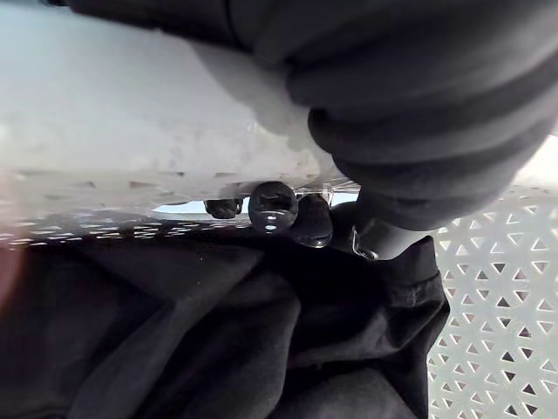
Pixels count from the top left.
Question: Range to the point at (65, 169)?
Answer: 5.5 centimeters

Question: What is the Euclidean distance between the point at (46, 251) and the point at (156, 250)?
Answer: 5.0 centimeters

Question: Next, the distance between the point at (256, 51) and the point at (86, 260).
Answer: 12.2 centimeters

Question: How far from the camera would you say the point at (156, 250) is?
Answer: 12.0 centimeters

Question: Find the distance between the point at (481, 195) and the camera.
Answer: 7.1 centimeters

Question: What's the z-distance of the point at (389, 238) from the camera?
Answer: 9.8 centimeters

